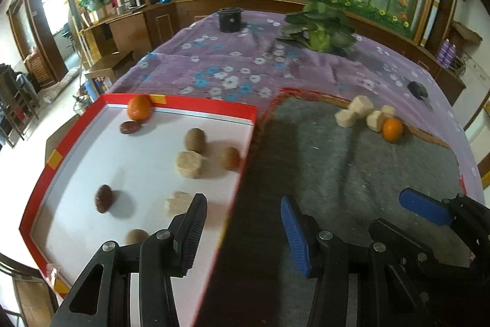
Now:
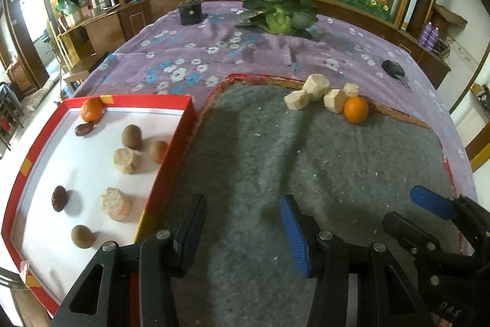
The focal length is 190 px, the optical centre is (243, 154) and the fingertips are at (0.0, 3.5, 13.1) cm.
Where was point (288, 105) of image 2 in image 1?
[338, 122]
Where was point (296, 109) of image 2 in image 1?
[346, 127]
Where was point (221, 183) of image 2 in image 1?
[289, 191]
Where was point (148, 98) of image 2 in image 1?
[207, 103]
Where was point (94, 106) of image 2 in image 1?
[143, 104]
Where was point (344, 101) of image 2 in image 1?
[383, 121]
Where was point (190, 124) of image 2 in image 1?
[255, 133]
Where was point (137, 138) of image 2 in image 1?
[202, 142]
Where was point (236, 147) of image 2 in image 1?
[299, 158]
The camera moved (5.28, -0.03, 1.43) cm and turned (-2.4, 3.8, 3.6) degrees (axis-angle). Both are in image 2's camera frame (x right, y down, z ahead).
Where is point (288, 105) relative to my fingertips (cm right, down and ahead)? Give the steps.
Match in image 1: (338, 122)
Lens distortion: too large to triangulate
Depth by eye ≈ 20.9 cm
Right of the camera ≈ 5.1 cm
Down from the camera ≈ -5.6 cm
From the fingertips = (right, down, depth) − fingertips = (5.1, -5.6, 20.9) − (0.0, 3.5, 13.1) = (5.1, -9.1, 7.8) cm
Would the fingertips close on that exact spot? no
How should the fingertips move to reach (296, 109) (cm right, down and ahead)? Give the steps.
Match in image 1: (346, 127)
Lens distortion: too large to triangulate
Depth by eye ≈ 20.7 cm
Right of the camera ≈ 6.1 cm
Down from the camera ≈ -5.1 cm
From the fingertips = (right, down, depth) − fingertips = (6.1, -5.1, 20.7) − (0.0, 3.5, 13.1) = (6.1, -8.6, 7.6) cm
Would the fingertips close on that exact spot? no
